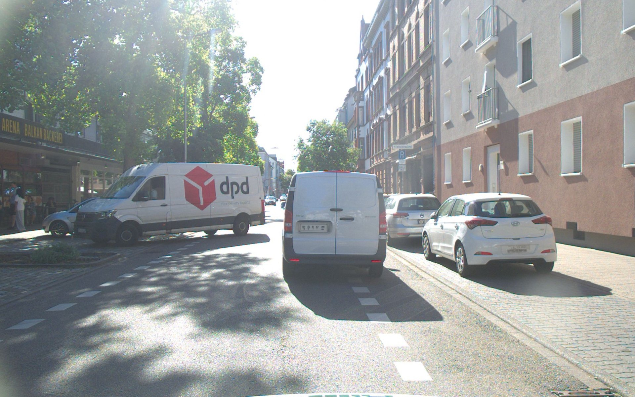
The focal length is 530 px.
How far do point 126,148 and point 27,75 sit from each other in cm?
960

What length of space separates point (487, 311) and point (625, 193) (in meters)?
6.69

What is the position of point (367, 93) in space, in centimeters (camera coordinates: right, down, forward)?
(471, -1026, 5632)

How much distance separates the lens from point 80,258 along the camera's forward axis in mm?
12821

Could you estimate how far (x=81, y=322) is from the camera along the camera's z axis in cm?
664

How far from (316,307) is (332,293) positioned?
108 cm

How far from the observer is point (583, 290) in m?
8.12

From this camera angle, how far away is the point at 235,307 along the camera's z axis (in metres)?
7.28

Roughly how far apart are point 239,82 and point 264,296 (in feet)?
146

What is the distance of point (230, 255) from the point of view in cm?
1355

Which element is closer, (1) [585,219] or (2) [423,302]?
(2) [423,302]

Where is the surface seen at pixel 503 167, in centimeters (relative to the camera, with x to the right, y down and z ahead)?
(639, -93, 1893)

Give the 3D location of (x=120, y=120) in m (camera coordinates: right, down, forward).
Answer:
(-8.29, -2.92, 21.95)

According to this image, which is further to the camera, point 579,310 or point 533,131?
point 533,131

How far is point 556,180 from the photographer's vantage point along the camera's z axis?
49.4 ft

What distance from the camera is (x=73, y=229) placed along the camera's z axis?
64.1 ft

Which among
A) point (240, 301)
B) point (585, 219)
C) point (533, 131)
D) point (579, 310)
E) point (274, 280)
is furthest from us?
point (533, 131)

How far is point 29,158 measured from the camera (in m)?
27.7

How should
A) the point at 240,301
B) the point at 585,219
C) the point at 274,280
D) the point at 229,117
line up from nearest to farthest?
1. the point at 240,301
2. the point at 274,280
3. the point at 585,219
4. the point at 229,117

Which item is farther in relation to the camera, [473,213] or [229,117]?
[229,117]

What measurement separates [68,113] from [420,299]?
65.7 feet

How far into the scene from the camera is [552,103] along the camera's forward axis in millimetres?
15258

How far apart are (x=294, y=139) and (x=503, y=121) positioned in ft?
105
